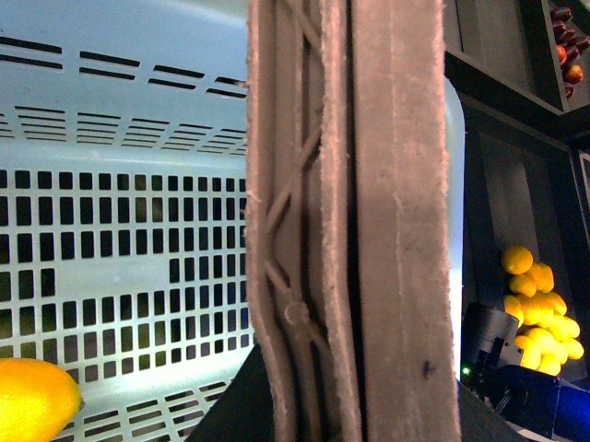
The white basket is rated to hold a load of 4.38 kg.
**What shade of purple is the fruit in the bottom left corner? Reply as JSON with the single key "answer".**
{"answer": "The fruit is not purple; it is yellow."}

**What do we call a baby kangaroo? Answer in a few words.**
A joey

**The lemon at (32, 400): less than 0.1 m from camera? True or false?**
False.

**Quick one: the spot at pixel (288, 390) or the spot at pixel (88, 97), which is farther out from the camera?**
The spot at pixel (88, 97).

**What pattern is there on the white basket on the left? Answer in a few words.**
Rows of narrow slots

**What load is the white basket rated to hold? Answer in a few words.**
4.38 kg

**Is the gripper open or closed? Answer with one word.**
Closed

